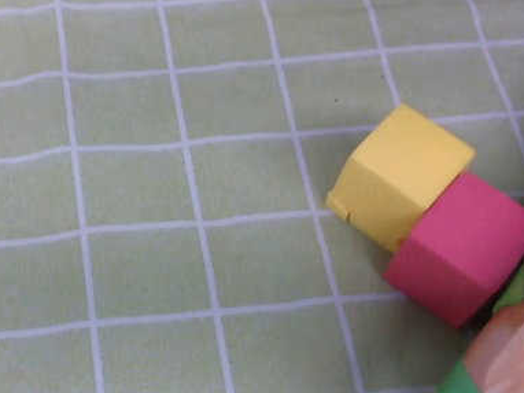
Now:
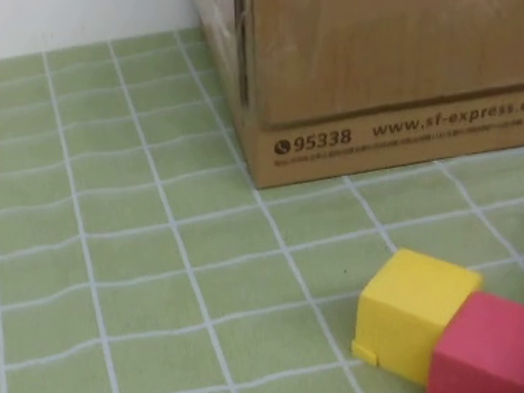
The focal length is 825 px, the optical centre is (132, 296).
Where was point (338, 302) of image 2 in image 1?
[321, 139]
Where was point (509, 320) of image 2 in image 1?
[490, 214]
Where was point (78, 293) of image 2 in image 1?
[49, 81]
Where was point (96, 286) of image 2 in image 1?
[69, 77]
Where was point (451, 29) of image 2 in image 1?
out of view
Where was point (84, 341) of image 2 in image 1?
[52, 145]
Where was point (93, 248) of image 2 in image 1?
[69, 23]
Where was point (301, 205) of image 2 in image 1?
[303, 4]
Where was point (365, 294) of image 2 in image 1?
[355, 156]
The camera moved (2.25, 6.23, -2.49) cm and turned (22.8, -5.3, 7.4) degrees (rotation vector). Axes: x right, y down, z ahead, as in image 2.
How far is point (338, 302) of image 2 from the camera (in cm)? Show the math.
Same point in image 1: (321, 139)
Lens distortion: small
With the camera's turn undone = (321, 139) rotated by (-22.8, 5.3, -7.4) degrees = (403, 442)
Shift in y = 442 - 302 = 140 px
Pixels from centre = 442 - 296 = 146 px
Depth = (focal length * move down - pixels from centre * move ahead) / shift = (825 * 6.23 - 146 * (-2.49)) / 140 = (5139.75 - (-363.54)) / 140 = 5503.29 / 140 = 39.3 cm
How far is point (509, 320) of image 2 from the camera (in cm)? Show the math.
Same point in image 1: (490, 214)
Lens distortion: small
With the camera's turn undone = (490, 214) rotated by (-22.8, 5.3, -7.4) degrees = (605, 498)
Shift in y = 498 - 320 = 178 px
Pixels from centre = 498 - 296 = 202 px
Depth = (focal length * move down - pixels from centre * move ahead) / shift = (825 * 6.23 - 202 * (-2.49)) / 178 = (5139.75 - (-502.98)) / 178 = 5642.73 / 178 = 31.7 cm
